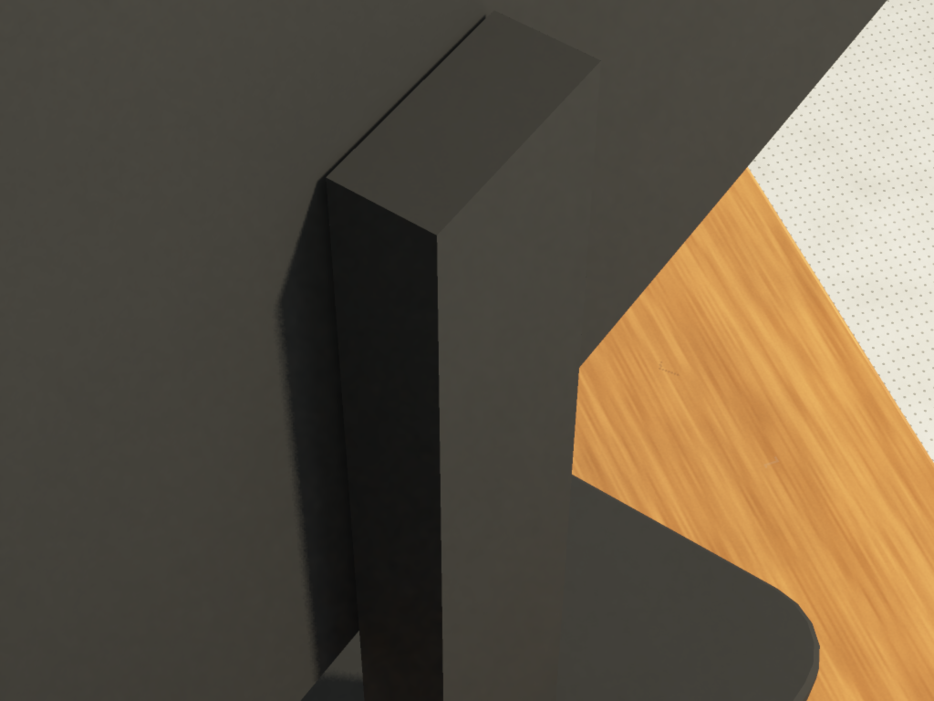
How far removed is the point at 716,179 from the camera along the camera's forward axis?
594 mm

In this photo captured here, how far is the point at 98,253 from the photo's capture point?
1.100ft

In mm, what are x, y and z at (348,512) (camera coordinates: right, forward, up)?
(-27, 475, -37)

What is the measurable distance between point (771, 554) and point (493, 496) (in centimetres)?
21.9

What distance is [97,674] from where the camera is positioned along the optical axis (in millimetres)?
404

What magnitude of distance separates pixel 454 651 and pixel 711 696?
0.150 meters

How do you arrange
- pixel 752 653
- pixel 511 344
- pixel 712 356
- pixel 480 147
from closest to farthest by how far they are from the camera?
pixel 480 147, pixel 511 344, pixel 752 653, pixel 712 356

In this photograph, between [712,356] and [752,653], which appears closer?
[752,653]

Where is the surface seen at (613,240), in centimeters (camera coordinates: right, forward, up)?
(3.8, 54.3, 2.8)

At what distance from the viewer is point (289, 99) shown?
36.5 cm

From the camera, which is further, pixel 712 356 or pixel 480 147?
pixel 712 356

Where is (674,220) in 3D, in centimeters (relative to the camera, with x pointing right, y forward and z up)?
(5.7, 57.9, 3.6)

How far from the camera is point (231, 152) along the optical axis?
0.356m

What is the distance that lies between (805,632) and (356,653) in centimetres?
13.7

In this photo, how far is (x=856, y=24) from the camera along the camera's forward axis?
642mm

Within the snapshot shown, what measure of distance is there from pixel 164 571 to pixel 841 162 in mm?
1588

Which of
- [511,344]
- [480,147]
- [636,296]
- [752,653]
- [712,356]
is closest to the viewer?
[480,147]

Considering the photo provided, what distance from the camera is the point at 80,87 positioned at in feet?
1.016

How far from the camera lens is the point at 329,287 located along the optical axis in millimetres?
413

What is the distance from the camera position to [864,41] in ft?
6.660

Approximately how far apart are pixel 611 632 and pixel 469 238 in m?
0.273

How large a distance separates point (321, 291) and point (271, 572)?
2.94 inches
